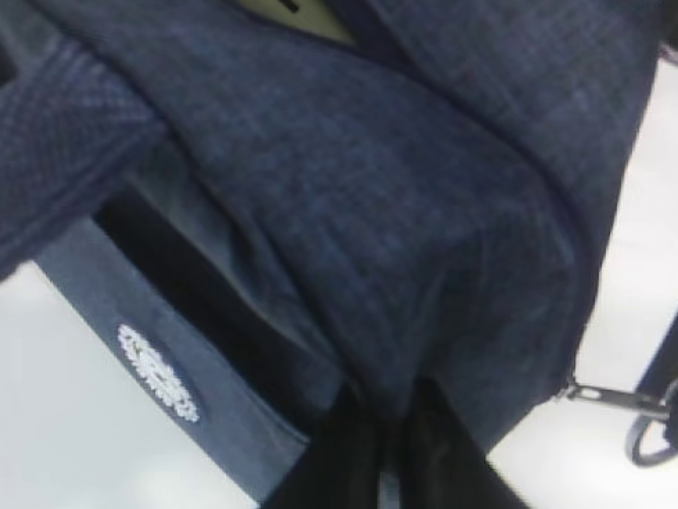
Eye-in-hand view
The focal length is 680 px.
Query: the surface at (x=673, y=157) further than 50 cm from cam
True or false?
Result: false
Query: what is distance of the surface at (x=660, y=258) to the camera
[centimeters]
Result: about 26.9 cm
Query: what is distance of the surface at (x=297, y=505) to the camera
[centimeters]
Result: about 7.9 cm
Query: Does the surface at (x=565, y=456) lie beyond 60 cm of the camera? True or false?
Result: false
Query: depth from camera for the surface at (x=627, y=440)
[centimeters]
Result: about 23.5 cm
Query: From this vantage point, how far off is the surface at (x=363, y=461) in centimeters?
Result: about 8.9 cm
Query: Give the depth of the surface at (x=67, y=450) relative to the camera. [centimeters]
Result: about 22.6 cm
